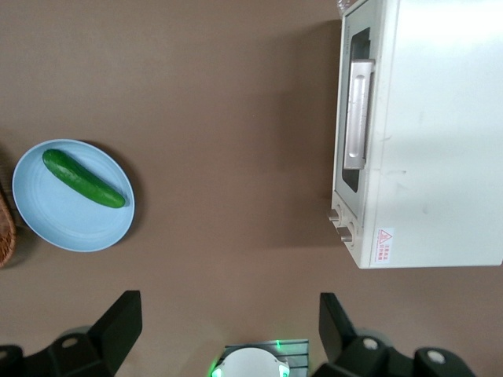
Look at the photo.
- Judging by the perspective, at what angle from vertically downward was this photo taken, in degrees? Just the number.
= 19
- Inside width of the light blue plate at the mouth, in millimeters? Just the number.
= 209
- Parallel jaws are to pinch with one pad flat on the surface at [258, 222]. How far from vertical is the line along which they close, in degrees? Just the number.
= 0
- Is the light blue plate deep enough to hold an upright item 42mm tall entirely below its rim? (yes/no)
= no
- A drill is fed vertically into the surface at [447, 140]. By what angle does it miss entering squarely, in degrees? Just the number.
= 1
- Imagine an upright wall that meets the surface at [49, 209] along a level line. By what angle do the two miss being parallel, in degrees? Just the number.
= 77
